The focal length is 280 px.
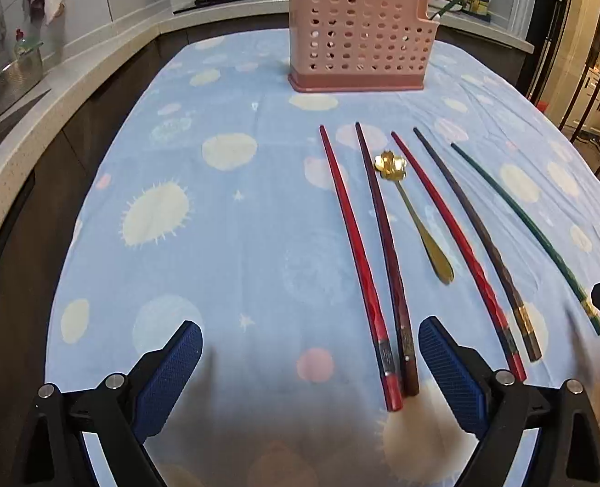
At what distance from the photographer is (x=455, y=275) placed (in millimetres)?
167

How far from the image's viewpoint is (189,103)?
11.77 inches

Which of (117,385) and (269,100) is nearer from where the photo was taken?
(117,385)

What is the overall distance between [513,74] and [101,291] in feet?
4.475

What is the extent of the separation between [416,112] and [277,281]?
0.255 m

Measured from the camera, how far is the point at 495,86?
0.374 metres

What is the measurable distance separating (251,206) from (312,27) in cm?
21.3

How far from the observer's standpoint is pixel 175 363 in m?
0.090

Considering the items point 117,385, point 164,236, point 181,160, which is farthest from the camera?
point 181,160

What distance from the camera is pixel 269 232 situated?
0.620ft

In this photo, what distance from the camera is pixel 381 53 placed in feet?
0.892

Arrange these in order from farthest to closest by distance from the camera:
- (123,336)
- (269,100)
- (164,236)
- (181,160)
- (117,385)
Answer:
(269,100), (181,160), (164,236), (123,336), (117,385)

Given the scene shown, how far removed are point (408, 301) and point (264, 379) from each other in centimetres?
9.5

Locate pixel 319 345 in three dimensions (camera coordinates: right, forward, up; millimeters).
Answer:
(10, 147, -55)

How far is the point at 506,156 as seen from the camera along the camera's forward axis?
24.6cm

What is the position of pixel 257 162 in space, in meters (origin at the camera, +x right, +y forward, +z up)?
(-0.036, 0.229, 0.068)

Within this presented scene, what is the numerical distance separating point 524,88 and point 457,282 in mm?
1250

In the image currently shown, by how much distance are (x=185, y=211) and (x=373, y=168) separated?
15.3 cm

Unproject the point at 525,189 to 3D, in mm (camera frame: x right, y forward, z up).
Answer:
(229, 217, 54)

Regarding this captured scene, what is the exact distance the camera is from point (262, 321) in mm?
155

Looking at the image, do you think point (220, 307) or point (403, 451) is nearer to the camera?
point (403, 451)

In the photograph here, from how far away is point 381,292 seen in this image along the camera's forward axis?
163 mm

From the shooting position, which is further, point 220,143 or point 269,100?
point 269,100
